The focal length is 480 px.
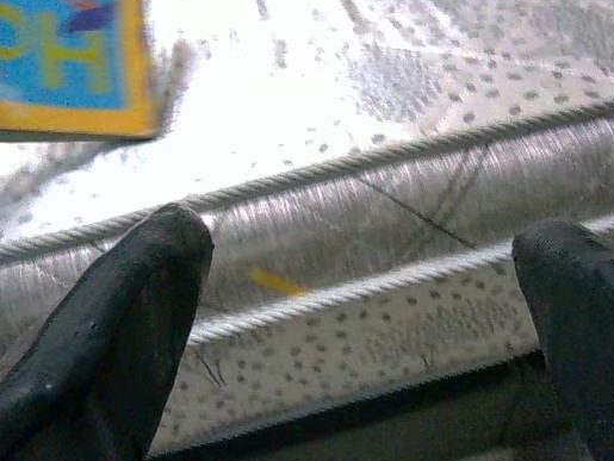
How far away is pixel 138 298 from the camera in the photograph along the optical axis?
7.1cm

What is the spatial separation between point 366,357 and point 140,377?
26.6 cm

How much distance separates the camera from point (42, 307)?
0.258m

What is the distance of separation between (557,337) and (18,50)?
0.291 metres

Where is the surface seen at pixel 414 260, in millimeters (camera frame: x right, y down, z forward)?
(60, 17, 273)

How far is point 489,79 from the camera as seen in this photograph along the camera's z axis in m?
0.296

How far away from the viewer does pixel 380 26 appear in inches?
14.49

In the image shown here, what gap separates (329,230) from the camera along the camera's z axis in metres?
0.261

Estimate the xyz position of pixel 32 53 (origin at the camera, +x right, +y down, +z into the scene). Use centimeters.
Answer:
(-15.0, -9.7, 26.7)

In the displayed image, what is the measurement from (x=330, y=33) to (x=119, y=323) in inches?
13.77

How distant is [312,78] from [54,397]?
301 mm

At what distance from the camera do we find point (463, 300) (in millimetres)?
299

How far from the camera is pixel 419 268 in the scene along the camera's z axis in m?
0.275

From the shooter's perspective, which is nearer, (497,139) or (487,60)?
(497,139)

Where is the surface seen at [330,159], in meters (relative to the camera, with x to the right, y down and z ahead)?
(0.013, -0.039, 0.264)

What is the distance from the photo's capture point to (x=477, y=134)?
0.260m

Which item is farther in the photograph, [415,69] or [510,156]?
[415,69]

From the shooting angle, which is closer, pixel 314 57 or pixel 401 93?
pixel 401 93

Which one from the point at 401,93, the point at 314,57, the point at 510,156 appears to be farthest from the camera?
the point at 314,57

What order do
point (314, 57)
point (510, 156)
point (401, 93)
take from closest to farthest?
point (510, 156) < point (401, 93) < point (314, 57)

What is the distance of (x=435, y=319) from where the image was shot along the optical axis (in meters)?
0.308

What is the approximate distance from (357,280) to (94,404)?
220mm

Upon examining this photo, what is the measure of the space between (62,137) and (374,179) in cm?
18.2
